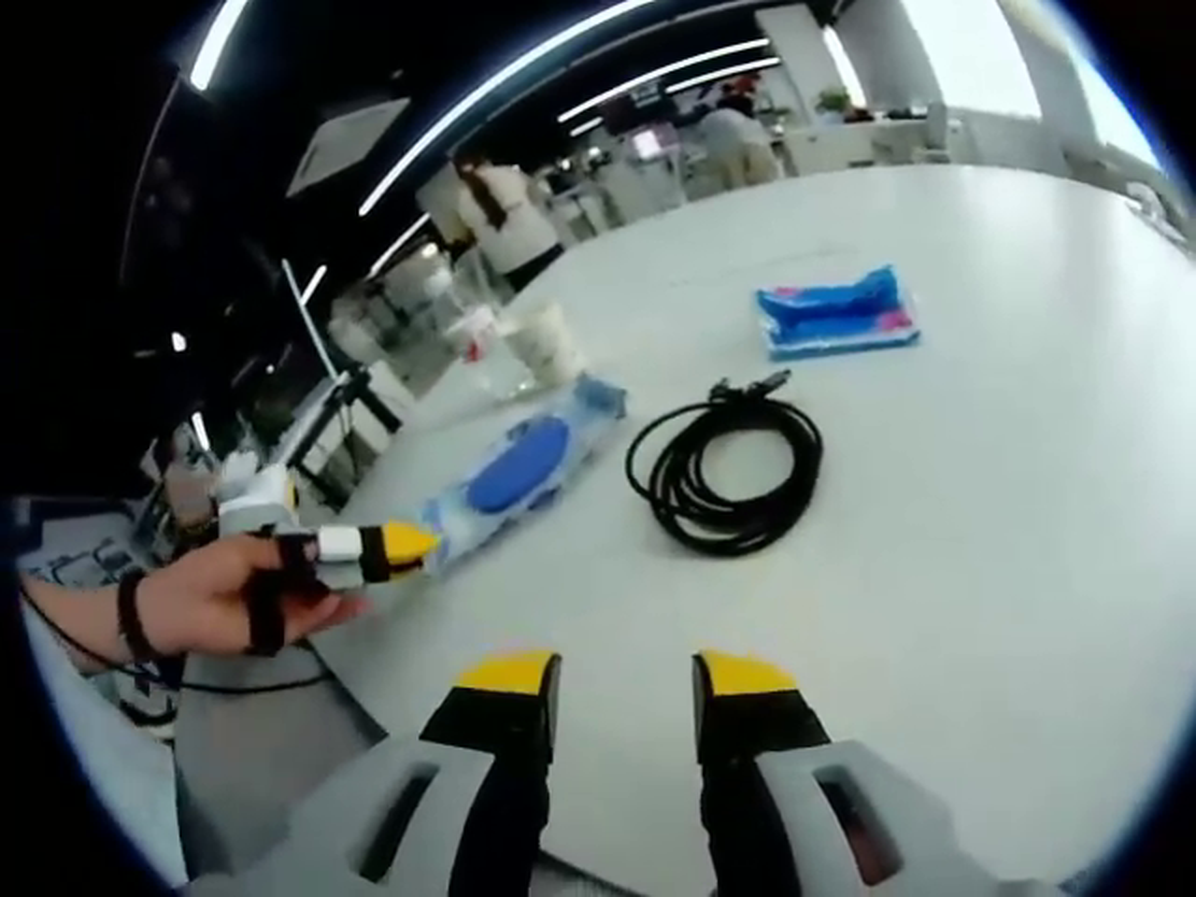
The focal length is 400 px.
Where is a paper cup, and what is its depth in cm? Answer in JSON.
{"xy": [537, 337], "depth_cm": 37.3}
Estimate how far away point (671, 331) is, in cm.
38.7
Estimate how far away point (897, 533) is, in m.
0.15
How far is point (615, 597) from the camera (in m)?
0.21
